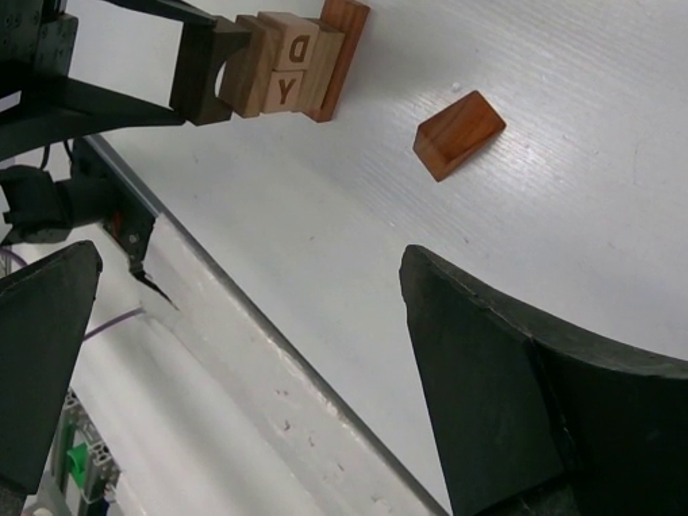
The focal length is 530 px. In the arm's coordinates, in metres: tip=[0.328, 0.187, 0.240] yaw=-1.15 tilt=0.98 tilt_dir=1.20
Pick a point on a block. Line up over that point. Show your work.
Block: pixel (469, 123)
Going straight down, the gripper lands at: (547, 154)
Gap right in the image ≈ -0.042 m
Gap up in the image ≈ 0.016 m
Image right, in the arm's axes = (cos(yaw), sin(yaw)) = (cos(-1.15), sin(-1.15)) = (0.408, -0.913)
Image up, in the arm's axes = (-sin(yaw), cos(yaw)) = (0.913, 0.408)
Move = gap right · image right + gap up · image up = -0.042 · (0.408, -0.913) + 0.016 · (0.913, 0.408) = (-0.003, 0.045) m
Goal = tip + move = (0.328, 0.187) + (-0.003, 0.045) = (0.325, 0.232) m
Distance to move = √((-0.003)² + 0.045²) = 0.045 m
Lined up before the move (within 0.02 m)? 0.045 ≥ 0.02, so no
